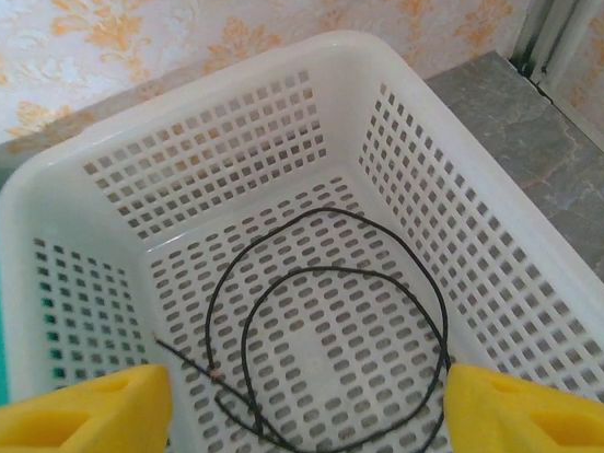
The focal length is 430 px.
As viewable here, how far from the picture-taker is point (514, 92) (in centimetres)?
38.0

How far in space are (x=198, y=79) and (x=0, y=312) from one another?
0.582ft

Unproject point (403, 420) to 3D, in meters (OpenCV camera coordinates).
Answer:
(0.062, 0.119, 0.261)

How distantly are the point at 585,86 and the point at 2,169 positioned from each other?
495 mm

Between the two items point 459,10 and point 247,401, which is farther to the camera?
point 459,10

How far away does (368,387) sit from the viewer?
0.28 metres

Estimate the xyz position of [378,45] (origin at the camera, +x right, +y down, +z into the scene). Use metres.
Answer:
(0.050, -0.118, 0.276)

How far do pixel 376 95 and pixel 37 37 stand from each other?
0.21m

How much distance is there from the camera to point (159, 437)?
0.288 feet

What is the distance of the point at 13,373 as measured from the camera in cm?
20.5

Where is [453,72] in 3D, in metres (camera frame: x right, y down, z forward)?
(0.144, -0.146, 0.403)

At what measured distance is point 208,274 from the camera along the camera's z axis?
329mm

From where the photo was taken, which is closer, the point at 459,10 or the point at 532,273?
the point at 532,273

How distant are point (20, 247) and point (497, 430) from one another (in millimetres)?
258

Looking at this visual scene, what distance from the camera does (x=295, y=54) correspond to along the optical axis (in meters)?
0.28

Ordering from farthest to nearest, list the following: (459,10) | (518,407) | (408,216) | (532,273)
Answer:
(459,10) → (408,216) → (532,273) → (518,407)

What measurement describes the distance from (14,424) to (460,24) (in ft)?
1.34

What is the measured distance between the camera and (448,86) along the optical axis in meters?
0.39

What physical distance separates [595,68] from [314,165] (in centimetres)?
27.3

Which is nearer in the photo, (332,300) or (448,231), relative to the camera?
(448,231)

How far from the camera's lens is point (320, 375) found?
282 mm

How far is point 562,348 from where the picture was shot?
8.24 inches

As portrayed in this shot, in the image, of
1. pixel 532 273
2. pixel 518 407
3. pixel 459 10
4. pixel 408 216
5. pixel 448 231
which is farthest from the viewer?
pixel 459 10
